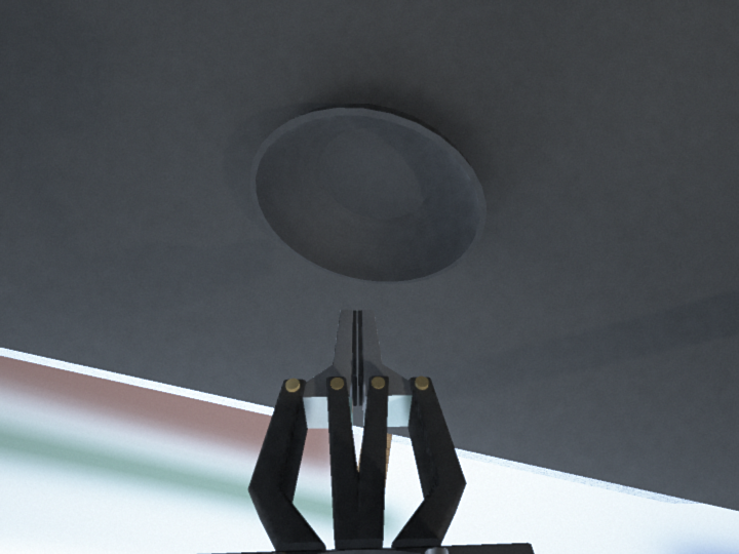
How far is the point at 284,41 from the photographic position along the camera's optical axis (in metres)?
0.154

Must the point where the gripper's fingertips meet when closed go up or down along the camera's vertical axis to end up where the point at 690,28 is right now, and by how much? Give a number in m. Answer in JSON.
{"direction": "up", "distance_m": 0.111}

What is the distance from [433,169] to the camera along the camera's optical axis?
18.8 cm

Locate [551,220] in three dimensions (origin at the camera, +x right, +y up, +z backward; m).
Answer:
(0.107, 0.034, -0.209)

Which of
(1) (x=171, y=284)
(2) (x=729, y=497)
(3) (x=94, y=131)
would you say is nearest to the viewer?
(3) (x=94, y=131)

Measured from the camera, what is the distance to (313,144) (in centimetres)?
18.5

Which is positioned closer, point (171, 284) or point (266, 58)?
point (266, 58)

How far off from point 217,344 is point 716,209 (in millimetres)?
520

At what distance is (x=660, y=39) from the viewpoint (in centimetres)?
13.1

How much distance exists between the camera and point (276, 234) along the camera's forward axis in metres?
0.209

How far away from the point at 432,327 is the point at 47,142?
1.062ft

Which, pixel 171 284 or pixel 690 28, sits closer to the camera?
pixel 690 28

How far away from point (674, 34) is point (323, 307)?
295 millimetres

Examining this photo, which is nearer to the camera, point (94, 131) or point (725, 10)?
point (725, 10)

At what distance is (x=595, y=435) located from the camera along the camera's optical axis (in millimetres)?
538

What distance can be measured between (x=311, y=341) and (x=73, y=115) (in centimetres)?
29.8

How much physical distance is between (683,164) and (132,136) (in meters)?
0.295

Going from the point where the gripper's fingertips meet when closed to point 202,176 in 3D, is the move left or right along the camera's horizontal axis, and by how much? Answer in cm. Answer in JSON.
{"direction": "left", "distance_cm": 10.3}

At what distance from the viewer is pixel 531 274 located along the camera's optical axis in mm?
254

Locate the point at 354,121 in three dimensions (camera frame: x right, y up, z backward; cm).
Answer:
(-0.7, 7.5, -17.0)

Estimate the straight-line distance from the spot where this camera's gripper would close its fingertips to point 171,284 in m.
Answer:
0.288

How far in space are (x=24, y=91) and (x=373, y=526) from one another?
28.0 centimetres

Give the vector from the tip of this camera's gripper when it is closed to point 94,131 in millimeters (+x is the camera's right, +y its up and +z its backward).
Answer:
(-161, 110, -54)

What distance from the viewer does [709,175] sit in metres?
0.170

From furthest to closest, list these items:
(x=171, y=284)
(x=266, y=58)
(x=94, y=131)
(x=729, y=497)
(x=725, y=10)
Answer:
(x=729, y=497) > (x=171, y=284) > (x=94, y=131) > (x=266, y=58) > (x=725, y=10)

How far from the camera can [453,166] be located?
0.173 meters

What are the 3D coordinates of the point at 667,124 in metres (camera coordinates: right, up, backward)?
(0.130, 0.066, -0.154)
